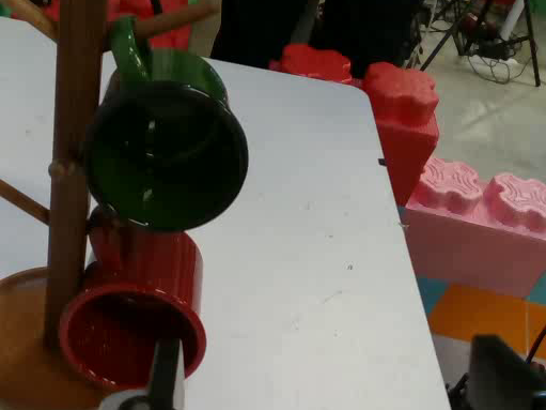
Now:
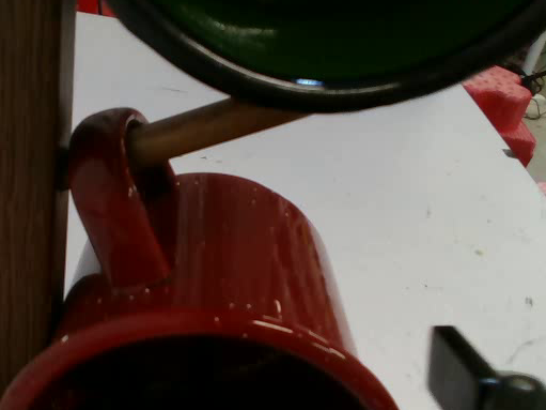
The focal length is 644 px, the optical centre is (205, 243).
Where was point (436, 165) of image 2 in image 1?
[326, 172]
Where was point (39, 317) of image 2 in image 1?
[75, 280]
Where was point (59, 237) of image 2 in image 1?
[84, 251]
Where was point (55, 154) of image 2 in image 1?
[84, 227]
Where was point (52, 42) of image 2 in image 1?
[85, 197]
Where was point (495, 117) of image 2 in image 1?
[407, 115]
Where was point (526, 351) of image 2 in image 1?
[336, 297]
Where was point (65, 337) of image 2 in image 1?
[87, 289]
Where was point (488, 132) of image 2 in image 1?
[374, 144]
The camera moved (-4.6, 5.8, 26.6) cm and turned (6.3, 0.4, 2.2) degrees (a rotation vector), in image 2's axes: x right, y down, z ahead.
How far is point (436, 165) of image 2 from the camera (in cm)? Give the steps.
Match in image 1: (326, 172)
Lens distortion: small
Without the rotation = (326, 172) rotated by (-6.3, -0.4, -2.2) degrees = (319, 239)
Disparity in x = 319 - 436 = -117 px
Pixels from centre = 319 - 205 = 114 px
Depth = (focal length × move right - pixels from centre × move ahead) / disparity = (644 × (-4.6) - 114 × 26.6) / (-117) = (-2962.4 - 3032.4) / (-117) = -5994.8 / (-117) = 51.2 cm
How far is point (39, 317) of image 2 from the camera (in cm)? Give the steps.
Match in image 1: (75, 280)
Lens distortion: small
Without the rotation = (75, 280) rotated by (-6.3, -0.4, -2.2) degrees = (72, 357)
Disparity in y = 357 - 317 = 40 px
Pixels from centre = 357 - 243 = 114 px
Depth = (focal length × move down - pixels from centre × move ahead) / disparity = (644 × 5.8 - 114 × 26.6) / 40 = (3735.2 - 3032.4) / 40 = 702.8 / 40 = 17.6 cm
